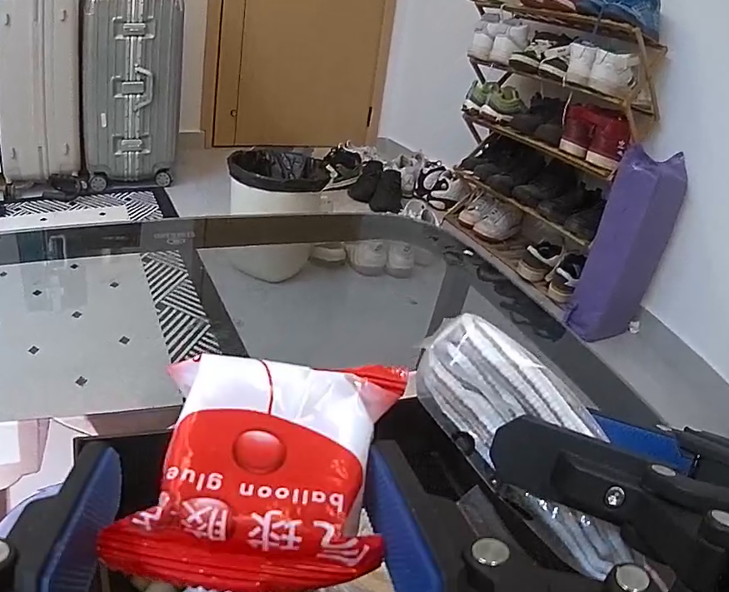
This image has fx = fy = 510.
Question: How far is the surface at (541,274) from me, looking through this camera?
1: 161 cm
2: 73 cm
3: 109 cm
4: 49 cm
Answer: 1

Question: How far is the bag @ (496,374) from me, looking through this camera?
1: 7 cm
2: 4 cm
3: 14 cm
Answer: 3

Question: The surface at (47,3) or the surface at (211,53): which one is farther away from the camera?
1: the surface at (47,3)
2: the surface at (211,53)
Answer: 2

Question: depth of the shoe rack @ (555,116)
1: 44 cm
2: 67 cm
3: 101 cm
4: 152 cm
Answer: 4

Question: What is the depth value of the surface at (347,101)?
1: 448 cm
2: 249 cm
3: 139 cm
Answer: 2

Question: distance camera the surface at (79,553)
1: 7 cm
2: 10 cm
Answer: 1

